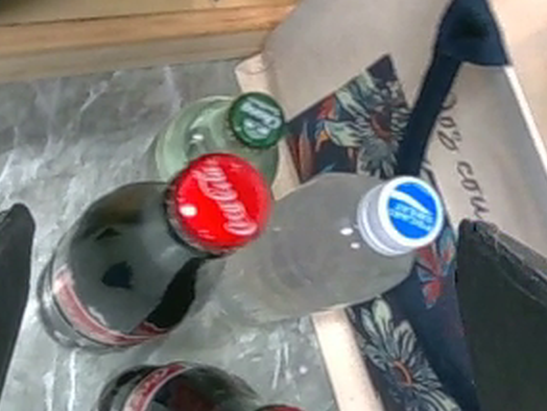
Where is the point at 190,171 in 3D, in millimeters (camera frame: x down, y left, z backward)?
(-9, 22, -202)

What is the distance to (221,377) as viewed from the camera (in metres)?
0.313

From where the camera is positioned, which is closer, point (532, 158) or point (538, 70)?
point (532, 158)

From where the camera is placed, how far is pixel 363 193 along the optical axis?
1.068 feet

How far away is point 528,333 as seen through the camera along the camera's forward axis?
108 millimetres

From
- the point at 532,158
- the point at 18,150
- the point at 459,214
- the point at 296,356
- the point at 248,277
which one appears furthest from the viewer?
the point at 296,356

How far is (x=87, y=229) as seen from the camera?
28.9 cm

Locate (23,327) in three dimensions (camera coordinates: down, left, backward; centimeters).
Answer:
(7.1, 14.6, -44.7)

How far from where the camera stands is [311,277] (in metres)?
0.354

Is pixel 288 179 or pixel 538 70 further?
pixel 288 179

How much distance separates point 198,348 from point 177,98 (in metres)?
0.165

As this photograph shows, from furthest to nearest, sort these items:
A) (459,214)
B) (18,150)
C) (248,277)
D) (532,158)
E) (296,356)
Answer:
1. (296,356)
2. (18,150)
3. (248,277)
4. (459,214)
5. (532,158)

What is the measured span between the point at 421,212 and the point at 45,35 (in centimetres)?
25.0

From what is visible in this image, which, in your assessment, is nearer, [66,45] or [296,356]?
[66,45]

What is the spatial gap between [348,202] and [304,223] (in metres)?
0.029

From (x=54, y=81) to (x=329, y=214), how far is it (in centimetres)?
23.7

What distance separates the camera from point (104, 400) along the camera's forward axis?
43.8 centimetres

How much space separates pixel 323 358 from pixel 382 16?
9.29 inches

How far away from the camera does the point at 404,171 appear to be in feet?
1.219

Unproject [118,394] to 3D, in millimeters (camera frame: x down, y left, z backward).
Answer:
(98, 81, -401)

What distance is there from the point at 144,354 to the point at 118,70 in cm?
18.6

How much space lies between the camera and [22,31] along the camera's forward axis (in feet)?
1.403

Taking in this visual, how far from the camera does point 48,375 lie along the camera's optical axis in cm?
44.7
